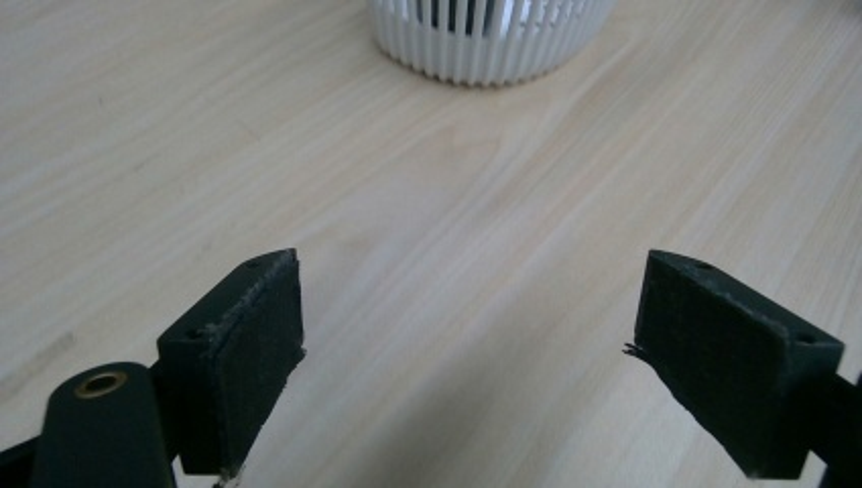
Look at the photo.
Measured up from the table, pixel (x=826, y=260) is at 0.0 centimeters.
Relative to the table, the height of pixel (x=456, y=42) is 2.9 centimeters.
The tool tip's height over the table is 5.6 centimeters.
